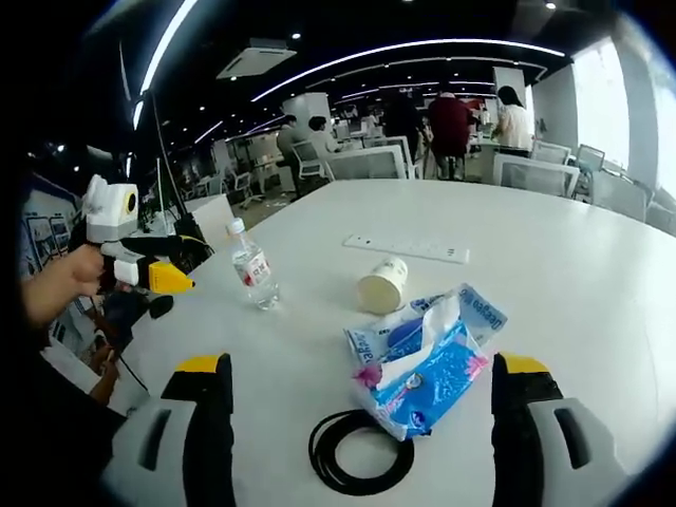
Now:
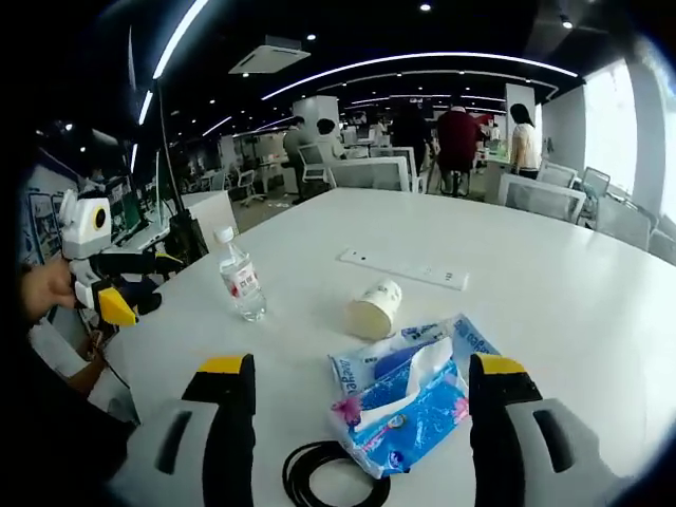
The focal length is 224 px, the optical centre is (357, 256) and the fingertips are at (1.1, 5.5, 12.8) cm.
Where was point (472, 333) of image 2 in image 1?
[477, 300]
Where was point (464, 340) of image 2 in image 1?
[470, 307]
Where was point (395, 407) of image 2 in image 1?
[412, 360]
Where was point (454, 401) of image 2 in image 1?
[466, 360]
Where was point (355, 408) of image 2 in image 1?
[374, 374]
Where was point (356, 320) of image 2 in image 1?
[366, 296]
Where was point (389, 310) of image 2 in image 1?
[397, 283]
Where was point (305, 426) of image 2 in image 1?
[328, 397]
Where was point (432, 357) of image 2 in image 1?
[441, 314]
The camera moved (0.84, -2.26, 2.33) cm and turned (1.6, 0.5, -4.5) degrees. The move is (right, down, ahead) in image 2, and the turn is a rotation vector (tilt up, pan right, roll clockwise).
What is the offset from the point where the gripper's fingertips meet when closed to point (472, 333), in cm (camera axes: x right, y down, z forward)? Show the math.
Match in image 1: (477, 300)
Lens distortion: too large to triangulate
Depth ~ 28.1 cm
Right of the camera ~ 16.8 cm
Down from the camera ~ 11.2 cm
From the fingertips = (right, down, depth) - fingertips = (16.8, 11.2, 28.1) - (1.1, 5.5, 12.8) = (15.7, 5.7, 15.3) cm
If I closed now, would that point be between the fingertips? no
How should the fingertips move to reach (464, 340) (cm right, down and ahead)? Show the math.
Match in image 1: (470, 307)
Lens distortion: too large to triangulate
Depth ~ 28.0 cm
Right of the camera ~ 15.4 cm
Down from the camera ~ 12.2 cm
From the fingertips = (right, down, depth) - fingertips = (15.4, 12.2, 28.0) - (1.1, 5.5, 12.8) = (14.3, 6.7, 15.2) cm
If I closed now, would that point be between the fingertips? no
